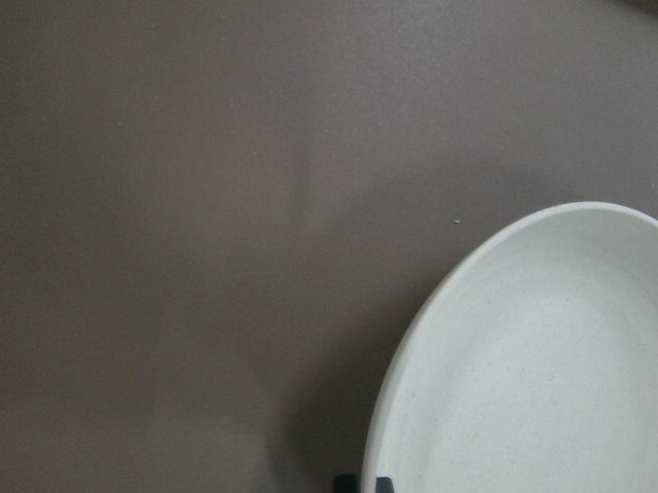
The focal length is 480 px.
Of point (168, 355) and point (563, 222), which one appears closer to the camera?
point (168, 355)

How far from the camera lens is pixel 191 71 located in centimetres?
17.4

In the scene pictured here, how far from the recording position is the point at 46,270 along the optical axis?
0.522ft

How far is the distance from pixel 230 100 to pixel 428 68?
0.083m

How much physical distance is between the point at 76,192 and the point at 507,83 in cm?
17.8

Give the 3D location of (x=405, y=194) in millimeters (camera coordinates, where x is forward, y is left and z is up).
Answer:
(194, -31, 22)

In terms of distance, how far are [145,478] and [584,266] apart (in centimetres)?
19.1

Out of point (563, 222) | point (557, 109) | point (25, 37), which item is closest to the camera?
point (25, 37)

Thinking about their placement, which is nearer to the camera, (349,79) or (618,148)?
(349,79)

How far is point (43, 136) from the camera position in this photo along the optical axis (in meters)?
0.161

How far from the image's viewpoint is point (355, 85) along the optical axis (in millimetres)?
190

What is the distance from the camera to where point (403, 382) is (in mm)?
179

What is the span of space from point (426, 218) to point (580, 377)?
3.96 inches

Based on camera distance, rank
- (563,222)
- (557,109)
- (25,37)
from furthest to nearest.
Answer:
1. (557,109)
2. (563,222)
3. (25,37)

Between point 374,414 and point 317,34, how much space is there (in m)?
0.149

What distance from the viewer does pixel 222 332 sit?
173mm

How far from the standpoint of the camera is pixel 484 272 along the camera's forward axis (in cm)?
18.9

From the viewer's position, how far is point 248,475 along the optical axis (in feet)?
0.567

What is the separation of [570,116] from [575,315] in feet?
0.294

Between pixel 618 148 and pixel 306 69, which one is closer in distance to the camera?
pixel 306 69

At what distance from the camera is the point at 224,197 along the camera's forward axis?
0.574 ft

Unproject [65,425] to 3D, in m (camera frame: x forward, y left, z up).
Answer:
(0.158, 0.088, -0.059)

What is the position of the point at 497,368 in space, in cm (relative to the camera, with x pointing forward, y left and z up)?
(19.7, -6.9, -4.9)
